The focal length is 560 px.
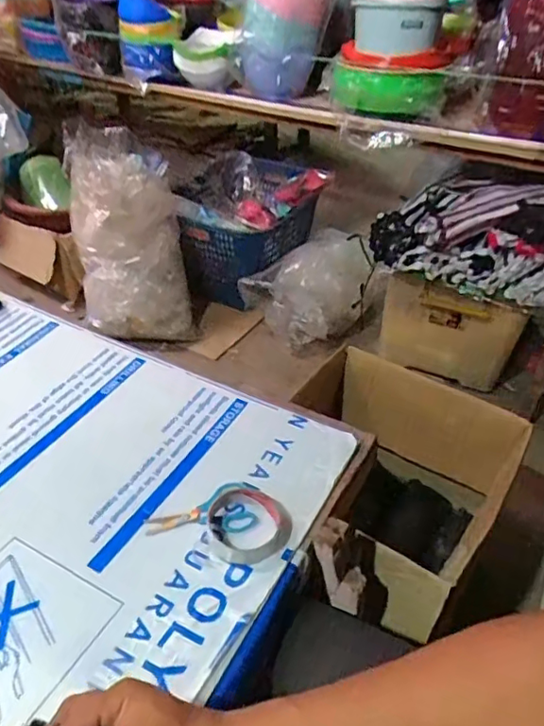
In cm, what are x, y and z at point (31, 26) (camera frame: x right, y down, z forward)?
(-65.5, -91.5, 151.3)

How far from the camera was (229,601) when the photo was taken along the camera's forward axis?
556 millimetres

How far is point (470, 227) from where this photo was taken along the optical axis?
1.164 metres

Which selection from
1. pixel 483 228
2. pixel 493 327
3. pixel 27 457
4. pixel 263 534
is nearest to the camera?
pixel 263 534

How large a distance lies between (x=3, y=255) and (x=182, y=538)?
1.463 metres

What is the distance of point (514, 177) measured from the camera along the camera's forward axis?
4.007 ft

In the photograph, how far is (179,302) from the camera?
1581 mm

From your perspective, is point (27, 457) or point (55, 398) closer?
point (27, 457)

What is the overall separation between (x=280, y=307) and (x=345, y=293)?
0.596ft

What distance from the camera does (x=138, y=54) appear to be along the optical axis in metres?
1.289

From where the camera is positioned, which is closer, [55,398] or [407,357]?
[55,398]

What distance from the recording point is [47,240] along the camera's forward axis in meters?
1.601

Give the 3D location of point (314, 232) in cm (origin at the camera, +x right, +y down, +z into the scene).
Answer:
(13.1, -39.8, 168.7)

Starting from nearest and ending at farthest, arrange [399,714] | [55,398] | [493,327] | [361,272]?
[399,714], [55,398], [493,327], [361,272]

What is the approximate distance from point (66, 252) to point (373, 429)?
3.471ft

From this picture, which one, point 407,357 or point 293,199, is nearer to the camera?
point 407,357

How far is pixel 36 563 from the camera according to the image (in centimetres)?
59.0

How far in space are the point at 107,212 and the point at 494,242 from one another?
93.0cm

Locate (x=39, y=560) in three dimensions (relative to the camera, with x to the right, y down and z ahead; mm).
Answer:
(-249, 210, 593)

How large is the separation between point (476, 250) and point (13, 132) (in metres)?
1.290

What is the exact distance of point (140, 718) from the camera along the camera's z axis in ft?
1.101

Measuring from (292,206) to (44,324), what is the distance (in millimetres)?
968

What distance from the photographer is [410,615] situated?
709 millimetres
